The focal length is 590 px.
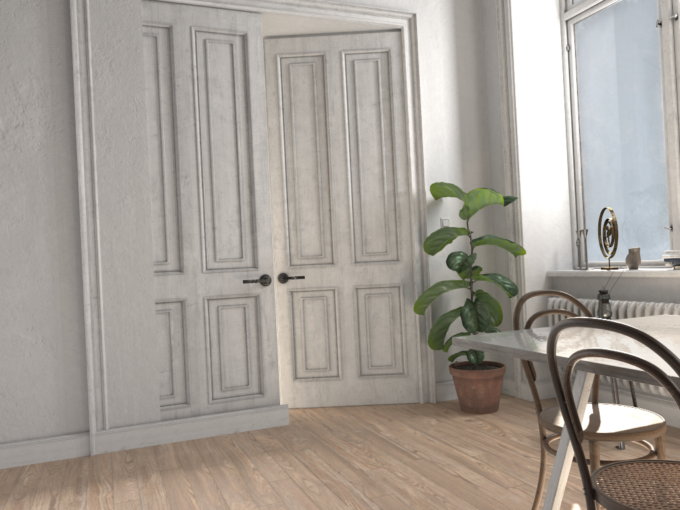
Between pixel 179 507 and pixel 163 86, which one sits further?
pixel 163 86

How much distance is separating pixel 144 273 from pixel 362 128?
1.92 meters

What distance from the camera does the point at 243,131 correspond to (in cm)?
399

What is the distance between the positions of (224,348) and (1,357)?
1288mm

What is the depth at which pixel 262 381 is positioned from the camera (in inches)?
157

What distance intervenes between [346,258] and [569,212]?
1744mm

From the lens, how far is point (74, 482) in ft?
10.1

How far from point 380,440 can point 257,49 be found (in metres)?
2.69

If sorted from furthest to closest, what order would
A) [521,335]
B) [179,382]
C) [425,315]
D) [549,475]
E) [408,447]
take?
[425,315]
[179,382]
[408,447]
[549,475]
[521,335]

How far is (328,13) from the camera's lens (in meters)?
4.20

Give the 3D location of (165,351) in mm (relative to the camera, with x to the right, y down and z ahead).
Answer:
(-1116, 586, 3770)

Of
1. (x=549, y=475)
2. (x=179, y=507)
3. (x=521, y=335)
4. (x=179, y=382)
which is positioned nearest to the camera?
(x=521, y=335)

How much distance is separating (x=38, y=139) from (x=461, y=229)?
2786mm

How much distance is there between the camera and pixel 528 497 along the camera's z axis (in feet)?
8.54

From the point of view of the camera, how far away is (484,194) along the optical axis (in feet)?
13.0

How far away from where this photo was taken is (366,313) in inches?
175

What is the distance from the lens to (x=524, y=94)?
172 inches

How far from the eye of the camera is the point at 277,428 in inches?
154

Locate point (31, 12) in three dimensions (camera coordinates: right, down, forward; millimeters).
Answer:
(-1830, -1466, 3493)

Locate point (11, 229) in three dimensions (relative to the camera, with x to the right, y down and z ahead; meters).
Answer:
(-1.91, -0.18, 3.43)

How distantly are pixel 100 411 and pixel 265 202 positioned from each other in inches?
66.0

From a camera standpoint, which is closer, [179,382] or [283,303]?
[179,382]

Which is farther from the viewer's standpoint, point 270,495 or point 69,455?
point 69,455
